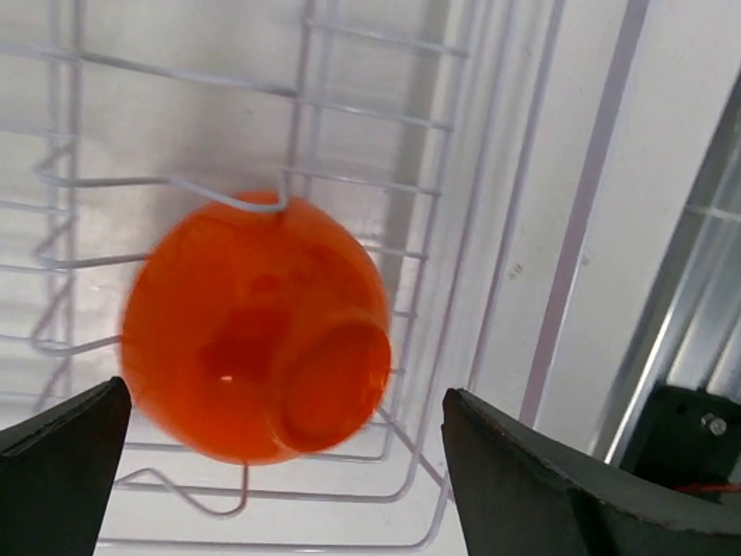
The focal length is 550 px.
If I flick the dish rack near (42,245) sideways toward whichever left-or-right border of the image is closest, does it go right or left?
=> left
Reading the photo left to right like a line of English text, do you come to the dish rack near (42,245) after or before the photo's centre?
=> before
